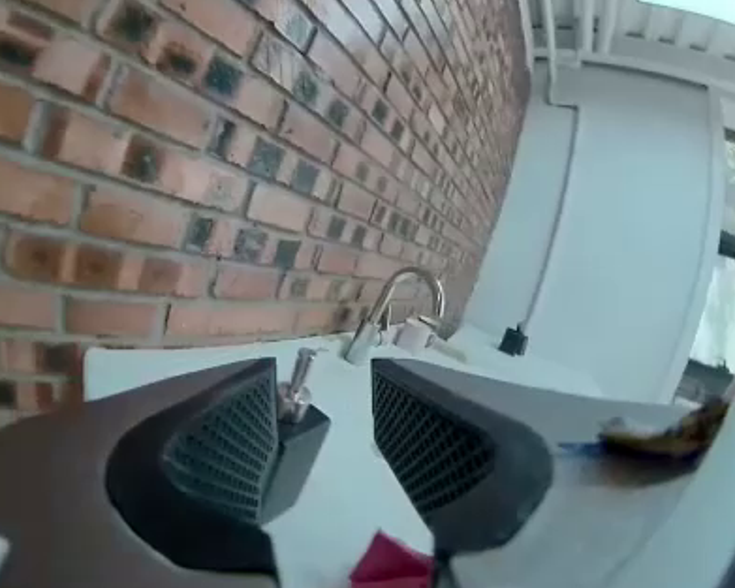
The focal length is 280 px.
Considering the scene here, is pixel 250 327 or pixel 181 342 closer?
pixel 181 342

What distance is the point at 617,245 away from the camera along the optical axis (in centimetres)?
134.8

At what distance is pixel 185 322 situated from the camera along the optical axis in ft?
1.156

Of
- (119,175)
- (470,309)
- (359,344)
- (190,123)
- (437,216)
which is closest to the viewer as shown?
(119,175)

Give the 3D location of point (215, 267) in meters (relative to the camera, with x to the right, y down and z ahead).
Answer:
(-0.204, -0.028, 0.353)

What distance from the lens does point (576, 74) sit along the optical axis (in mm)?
1295

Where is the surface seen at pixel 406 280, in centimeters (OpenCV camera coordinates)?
(12.4, -3.9, 89.2)

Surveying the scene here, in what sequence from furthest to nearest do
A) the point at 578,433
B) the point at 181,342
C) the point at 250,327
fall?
the point at 250,327
the point at 181,342
the point at 578,433

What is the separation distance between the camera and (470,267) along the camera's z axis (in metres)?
1.560

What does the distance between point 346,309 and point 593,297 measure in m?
1.566

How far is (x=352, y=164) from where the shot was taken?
0.467 meters

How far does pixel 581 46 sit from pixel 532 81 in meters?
0.441

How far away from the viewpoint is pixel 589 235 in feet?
4.696

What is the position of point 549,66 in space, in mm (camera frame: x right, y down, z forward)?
(1227, -1376, 1257)

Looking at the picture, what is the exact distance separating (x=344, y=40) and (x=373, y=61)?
0.266 ft

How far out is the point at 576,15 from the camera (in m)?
1.011

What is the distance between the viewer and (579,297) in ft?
4.886

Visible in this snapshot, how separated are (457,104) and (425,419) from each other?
88.3cm

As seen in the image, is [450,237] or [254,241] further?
[450,237]

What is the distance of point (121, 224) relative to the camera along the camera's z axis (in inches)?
9.16

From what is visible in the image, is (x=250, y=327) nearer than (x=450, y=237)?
Yes

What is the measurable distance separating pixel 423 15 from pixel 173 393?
0.737 m

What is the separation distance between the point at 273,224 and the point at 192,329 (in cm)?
19.2
